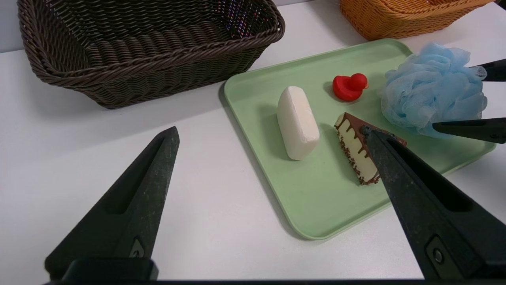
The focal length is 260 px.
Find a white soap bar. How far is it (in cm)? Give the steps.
Pixel: (295, 118)
Edges: (287, 87), (307, 155)
Size in the image = √((307 − 287)² + (155 − 87)²) = 71 px
True size ≈ 9.3 cm
Depth = focal length × true size ÷ size in the image = 260 × 9.3 ÷ 71 = 34.1 cm
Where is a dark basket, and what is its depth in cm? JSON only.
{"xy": [131, 52], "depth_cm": 40.1}
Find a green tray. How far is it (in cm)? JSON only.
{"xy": [325, 202], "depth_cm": 32.5}
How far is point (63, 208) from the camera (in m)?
0.286
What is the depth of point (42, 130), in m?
0.330
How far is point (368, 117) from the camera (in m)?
0.405
